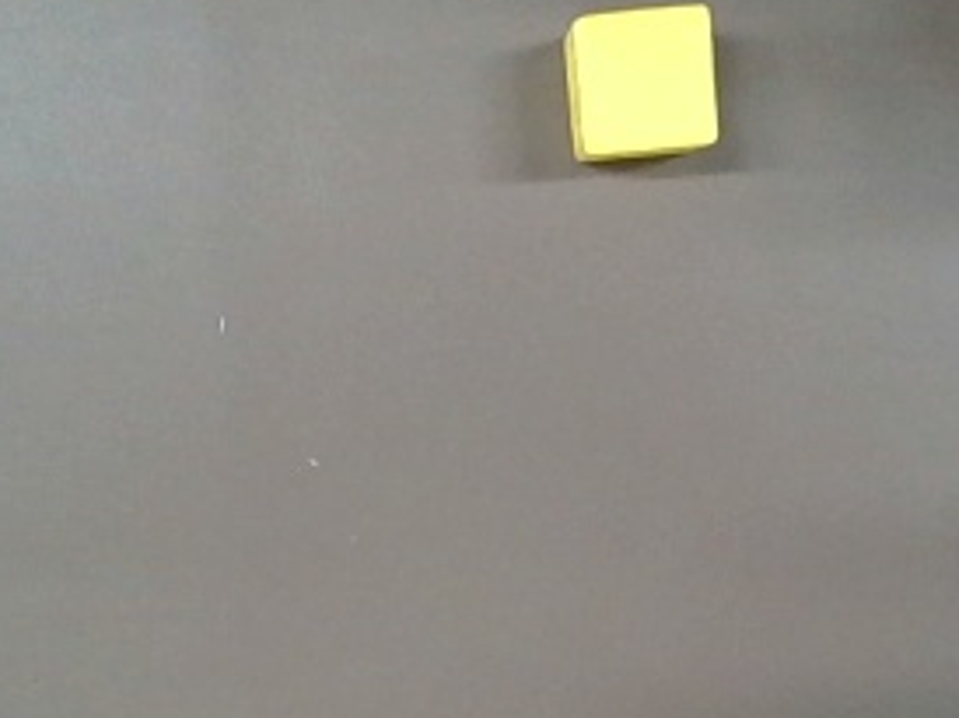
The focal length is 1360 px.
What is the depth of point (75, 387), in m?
0.565
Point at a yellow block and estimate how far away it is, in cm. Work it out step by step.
Position in the image: (642, 68)
Edges: (568, 90), (711, 77)
Apparent size = √((711 − 568)² + (90 − 77)²) = 144 px
Real size ≈ 5.2 cm
Distance = focal length × real size / apparent size = 1360 × 5.2 / 144 = 49.1 cm
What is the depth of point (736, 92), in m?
0.541
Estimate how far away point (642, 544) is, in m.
0.576
